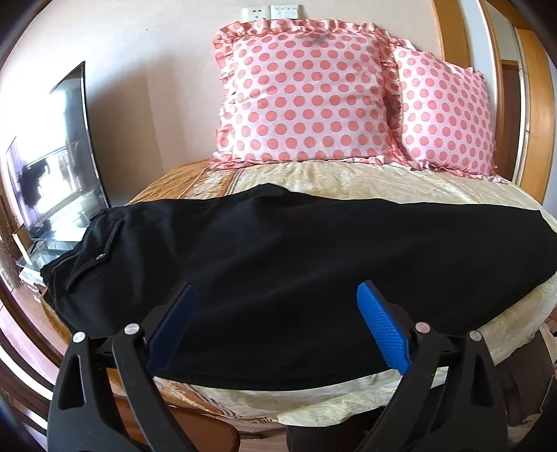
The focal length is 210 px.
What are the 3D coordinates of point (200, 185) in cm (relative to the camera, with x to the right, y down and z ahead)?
(-16.6, -9.0, 43.2)

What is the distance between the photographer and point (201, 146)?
25.58 inches

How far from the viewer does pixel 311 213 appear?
0.259 metres

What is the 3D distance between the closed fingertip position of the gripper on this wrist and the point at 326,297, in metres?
0.058

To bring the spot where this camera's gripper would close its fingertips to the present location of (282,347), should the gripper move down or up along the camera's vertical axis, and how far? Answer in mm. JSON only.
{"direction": "down", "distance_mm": 47}

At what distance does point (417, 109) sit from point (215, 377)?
2.245ft

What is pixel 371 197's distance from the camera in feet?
1.069

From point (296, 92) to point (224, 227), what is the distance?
1.318ft

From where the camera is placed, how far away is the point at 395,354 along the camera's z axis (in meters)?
0.062

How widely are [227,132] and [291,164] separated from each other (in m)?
0.213

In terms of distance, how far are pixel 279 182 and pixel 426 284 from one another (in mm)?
307

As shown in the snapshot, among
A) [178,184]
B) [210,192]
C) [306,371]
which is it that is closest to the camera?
[306,371]

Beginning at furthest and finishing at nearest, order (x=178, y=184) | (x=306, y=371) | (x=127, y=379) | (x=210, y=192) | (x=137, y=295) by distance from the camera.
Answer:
(x=178, y=184)
(x=210, y=192)
(x=137, y=295)
(x=306, y=371)
(x=127, y=379)

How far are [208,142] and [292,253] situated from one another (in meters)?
0.579

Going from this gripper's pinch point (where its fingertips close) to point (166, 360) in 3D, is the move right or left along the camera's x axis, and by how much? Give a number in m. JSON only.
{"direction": "left", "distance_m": 0.044}

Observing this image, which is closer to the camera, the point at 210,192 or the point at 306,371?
the point at 306,371

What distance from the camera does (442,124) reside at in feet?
1.324

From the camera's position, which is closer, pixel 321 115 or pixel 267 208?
pixel 267 208

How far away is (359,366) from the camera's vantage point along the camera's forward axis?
113 millimetres

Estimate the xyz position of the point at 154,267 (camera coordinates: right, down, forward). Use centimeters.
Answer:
(-12.5, 4.1, 18.9)

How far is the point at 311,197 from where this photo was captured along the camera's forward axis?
11.83 inches

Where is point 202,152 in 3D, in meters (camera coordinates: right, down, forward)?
(-0.254, -0.253, 0.659)

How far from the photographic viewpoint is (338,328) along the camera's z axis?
14.0 centimetres

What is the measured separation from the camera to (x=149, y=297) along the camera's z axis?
16.0 cm

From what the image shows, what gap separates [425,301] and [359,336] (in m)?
0.073

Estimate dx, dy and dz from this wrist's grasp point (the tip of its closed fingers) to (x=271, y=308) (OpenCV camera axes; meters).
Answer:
(-0.005, 0.029, 0.028)

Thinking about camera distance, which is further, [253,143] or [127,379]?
[253,143]
